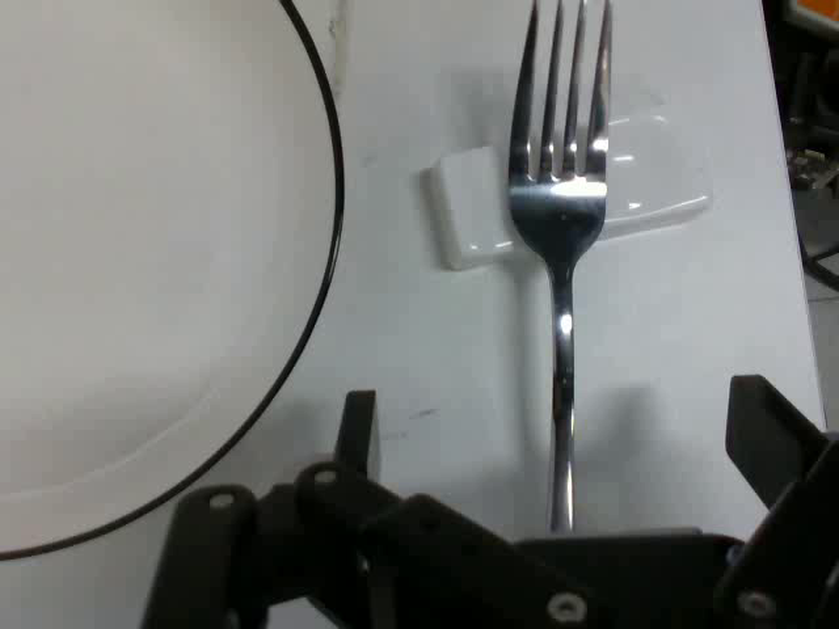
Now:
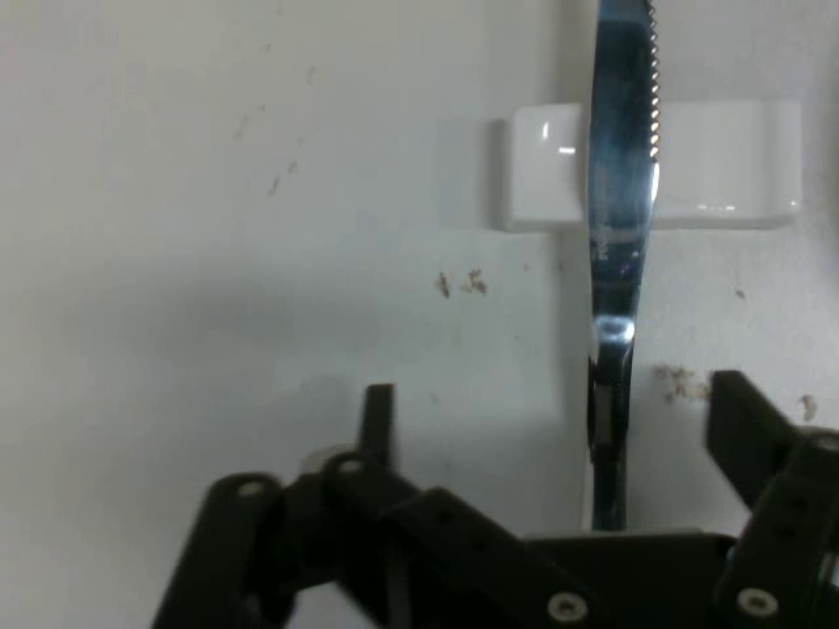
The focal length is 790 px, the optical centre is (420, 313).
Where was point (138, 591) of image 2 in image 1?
out of view
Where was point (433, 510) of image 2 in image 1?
on the gripper
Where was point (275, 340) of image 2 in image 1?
out of view
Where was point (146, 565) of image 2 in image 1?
out of view
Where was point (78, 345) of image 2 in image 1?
out of view
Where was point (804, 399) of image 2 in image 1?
out of view
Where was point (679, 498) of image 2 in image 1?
out of view
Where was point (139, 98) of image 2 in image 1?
out of view
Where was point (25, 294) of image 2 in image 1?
out of view
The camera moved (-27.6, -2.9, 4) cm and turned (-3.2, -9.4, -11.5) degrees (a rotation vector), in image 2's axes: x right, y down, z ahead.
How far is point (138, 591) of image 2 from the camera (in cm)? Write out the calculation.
Match in image 1: out of view, so can't triangulate
Depth ≈ 23.0 cm
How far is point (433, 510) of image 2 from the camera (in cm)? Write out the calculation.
Match in image 1: it moves with the camera, so can't triangulate
Depth ≈ 11.6 cm
